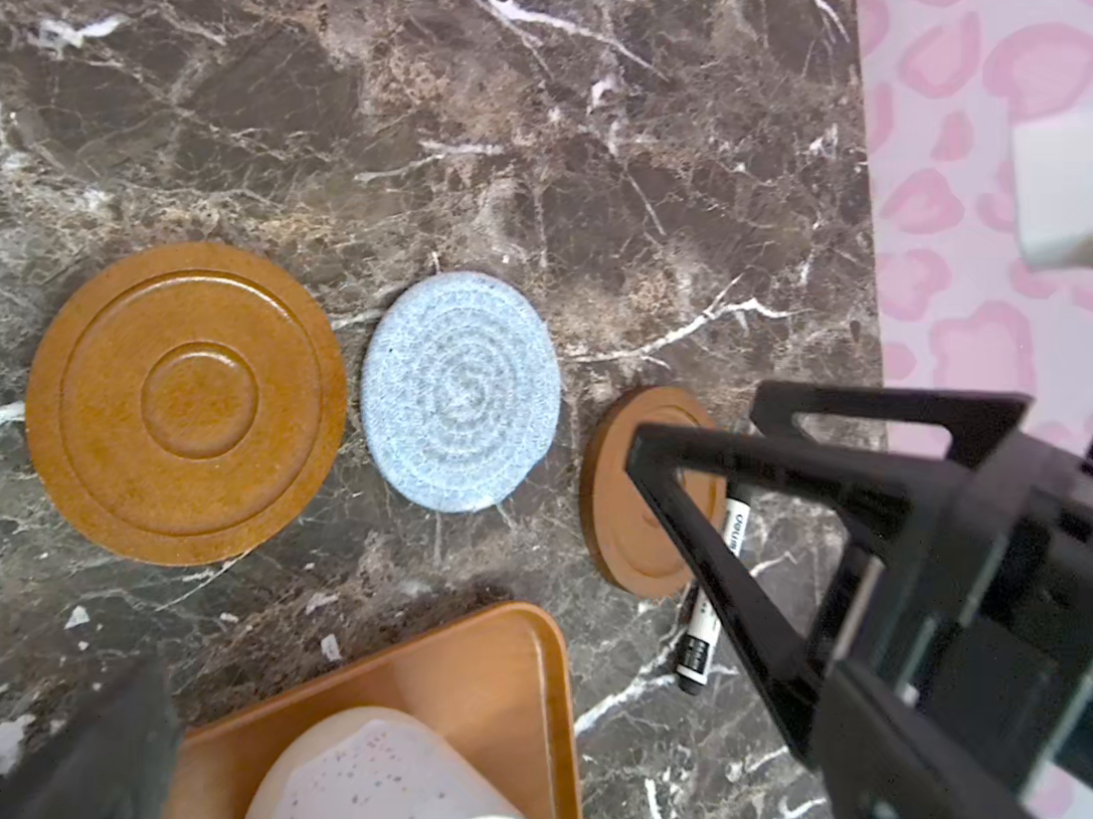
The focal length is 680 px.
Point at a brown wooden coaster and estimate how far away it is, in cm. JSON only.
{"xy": [189, 378], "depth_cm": 24.8}
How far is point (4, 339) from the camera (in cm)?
22.3
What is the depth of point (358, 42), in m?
0.298
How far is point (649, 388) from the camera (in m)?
0.382
